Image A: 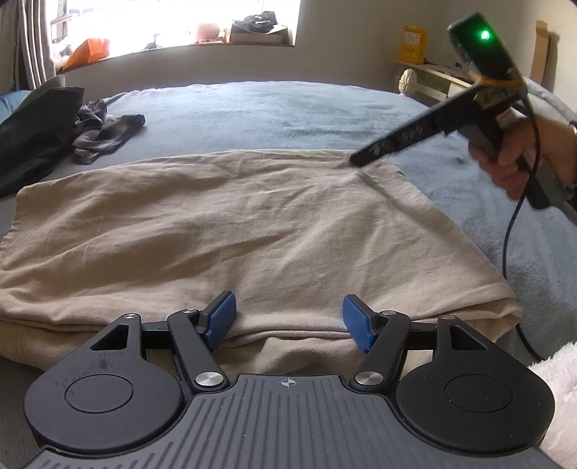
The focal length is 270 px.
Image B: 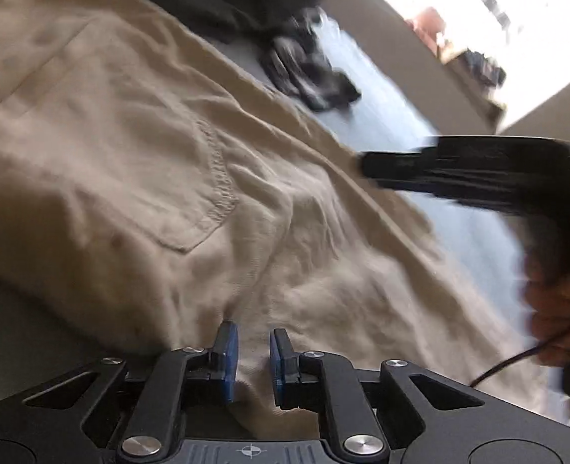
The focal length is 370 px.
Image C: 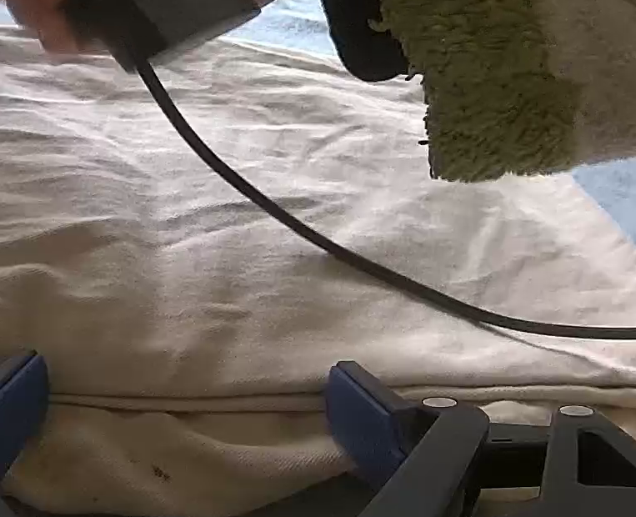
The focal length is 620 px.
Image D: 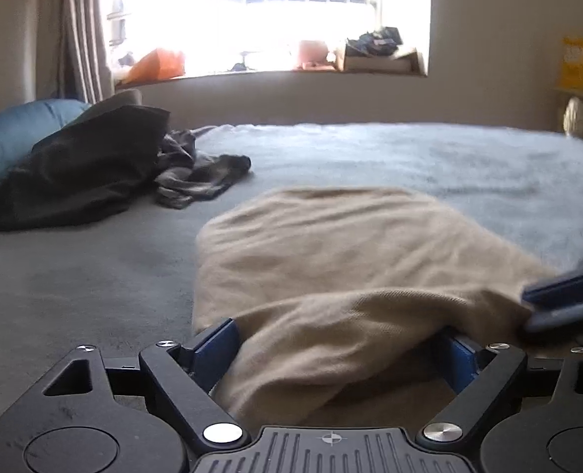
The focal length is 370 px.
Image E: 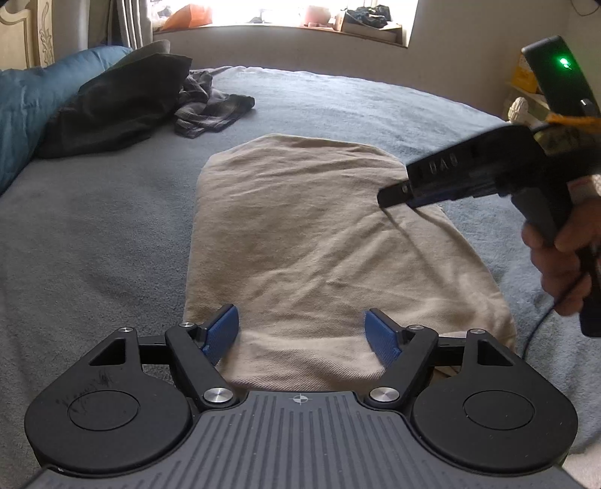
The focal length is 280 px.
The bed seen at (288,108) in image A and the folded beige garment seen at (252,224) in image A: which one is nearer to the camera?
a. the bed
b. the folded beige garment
b
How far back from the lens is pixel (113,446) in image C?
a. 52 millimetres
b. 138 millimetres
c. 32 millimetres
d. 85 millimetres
b
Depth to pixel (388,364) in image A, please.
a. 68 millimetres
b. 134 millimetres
a
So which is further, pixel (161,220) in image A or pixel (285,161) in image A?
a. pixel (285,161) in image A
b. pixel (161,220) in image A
a
